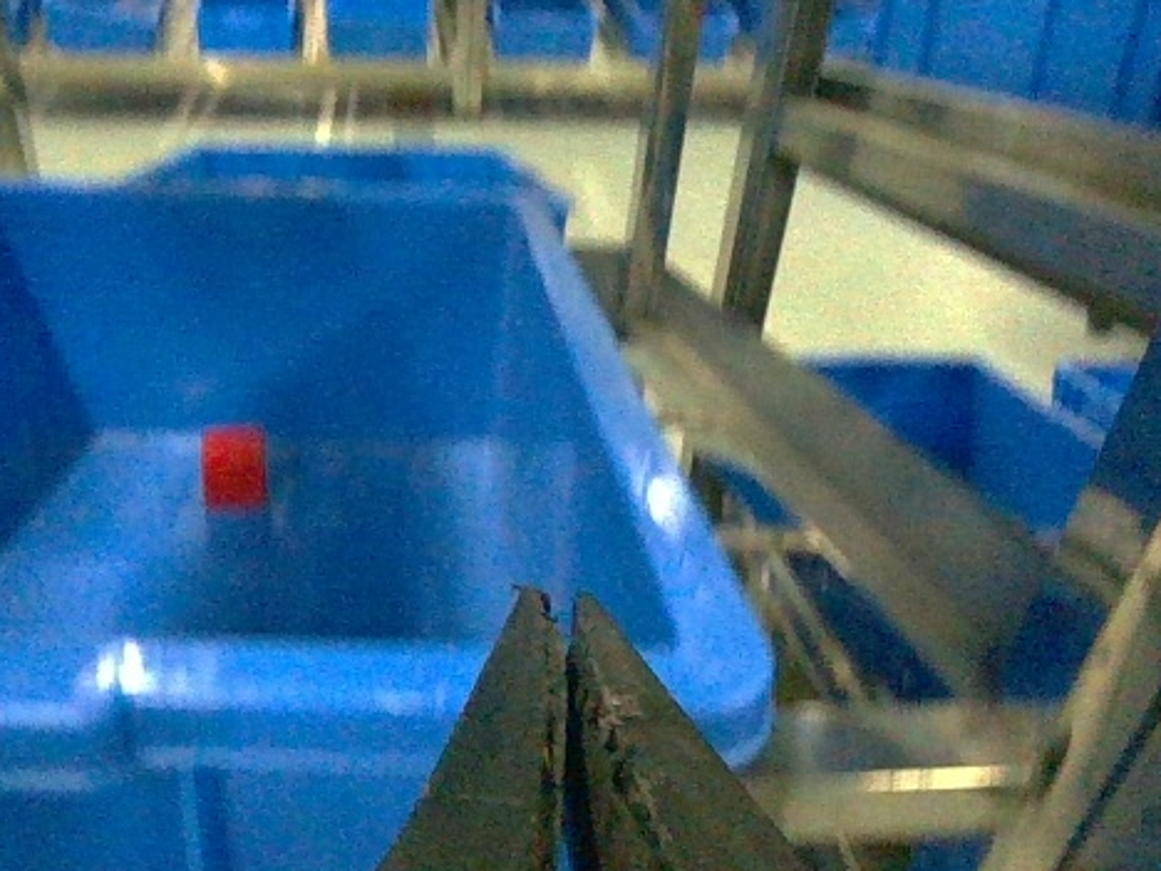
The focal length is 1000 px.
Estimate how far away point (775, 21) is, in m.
0.89
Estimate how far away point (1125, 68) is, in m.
0.69
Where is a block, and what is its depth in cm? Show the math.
Pixel: (234, 465)
Opposite edges: (232, 428), (237, 512)
Apparent span = √((237 − 232)² + (512 − 428)²) = 84 px
Actual span ≈ 4.9 cm
Depth = focal length × actual span ÷ apparent span = 1000 × 4.9 ÷ 84 = 58.3 cm
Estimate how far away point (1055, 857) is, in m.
0.43
